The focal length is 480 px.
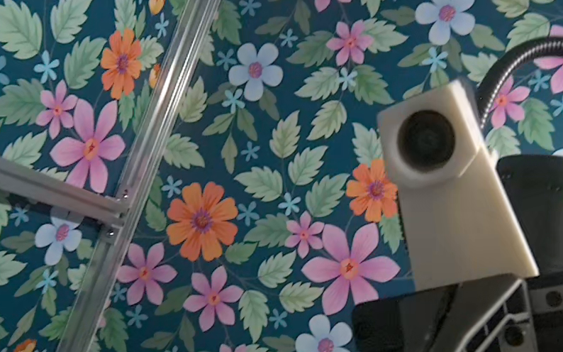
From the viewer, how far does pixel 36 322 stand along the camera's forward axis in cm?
68.6

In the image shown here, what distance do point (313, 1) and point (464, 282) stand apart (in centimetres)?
71.1

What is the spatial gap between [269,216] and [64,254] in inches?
11.90

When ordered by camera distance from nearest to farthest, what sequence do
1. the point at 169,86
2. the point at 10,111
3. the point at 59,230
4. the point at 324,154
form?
the point at 10,111
the point at 59,230
the point at 324,154
the point at 169,86

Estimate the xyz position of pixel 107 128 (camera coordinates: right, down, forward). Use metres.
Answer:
(-0.248, -0.056, 0.729)

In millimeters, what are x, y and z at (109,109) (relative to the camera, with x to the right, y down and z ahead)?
(-240, -79, 722)

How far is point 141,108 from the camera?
0.794m

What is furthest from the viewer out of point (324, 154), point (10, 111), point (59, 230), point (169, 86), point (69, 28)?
point (169, 86)

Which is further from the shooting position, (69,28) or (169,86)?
(169,86)

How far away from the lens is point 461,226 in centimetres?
19.0

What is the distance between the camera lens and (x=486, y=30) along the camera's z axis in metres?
0.751

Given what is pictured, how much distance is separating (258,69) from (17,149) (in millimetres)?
375

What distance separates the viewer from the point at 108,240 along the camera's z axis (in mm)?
775

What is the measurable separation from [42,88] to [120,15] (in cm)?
15.3

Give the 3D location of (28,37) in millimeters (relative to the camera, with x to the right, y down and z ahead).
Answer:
(-269, -131, 570)

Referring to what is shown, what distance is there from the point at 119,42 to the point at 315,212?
347 millimetres

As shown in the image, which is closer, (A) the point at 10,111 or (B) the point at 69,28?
(A) the point at 10,111

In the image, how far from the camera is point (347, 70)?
0.785 meters

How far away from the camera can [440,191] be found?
0.192 metres

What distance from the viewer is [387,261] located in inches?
27.61

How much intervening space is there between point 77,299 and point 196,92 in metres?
0.365

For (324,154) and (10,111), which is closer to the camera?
(10,111)

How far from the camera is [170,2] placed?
794 millimetres
